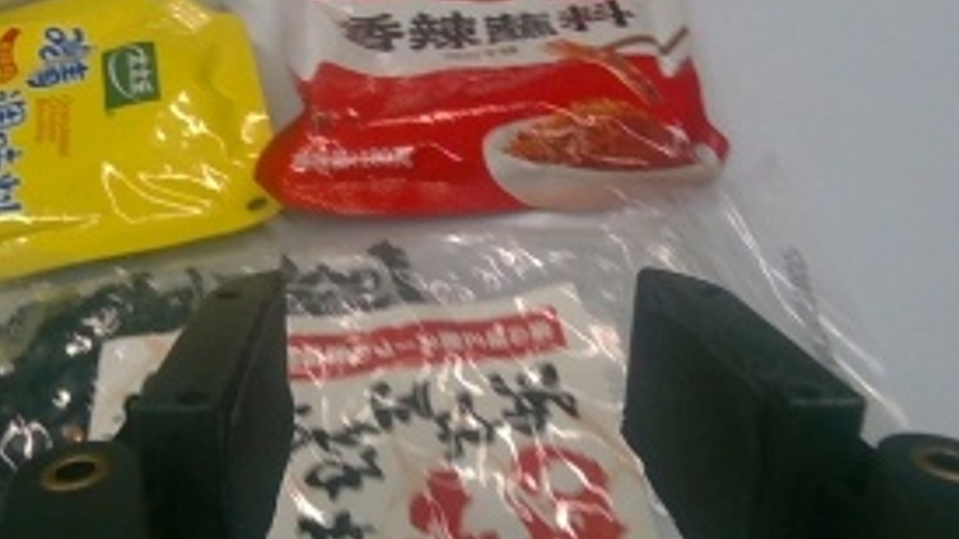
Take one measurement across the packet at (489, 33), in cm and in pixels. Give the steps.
Actual size ~ 14.9 cm
Endpoints: (292, 33), (687, 33)
Size in the image = 687 - 292 = 395 px
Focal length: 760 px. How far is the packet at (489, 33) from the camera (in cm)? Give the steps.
Depth = focal length * actual size / size in the image = 760 * 14.9 / 395 = 28.7 cm
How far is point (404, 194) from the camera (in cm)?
23.7
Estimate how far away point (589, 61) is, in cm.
26.0
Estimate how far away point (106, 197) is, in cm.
23.6
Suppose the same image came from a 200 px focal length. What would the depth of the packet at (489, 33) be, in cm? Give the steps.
Depth = focal length * actual size / size in the image = 200 * 14.9 / 395 = 7.5 cm
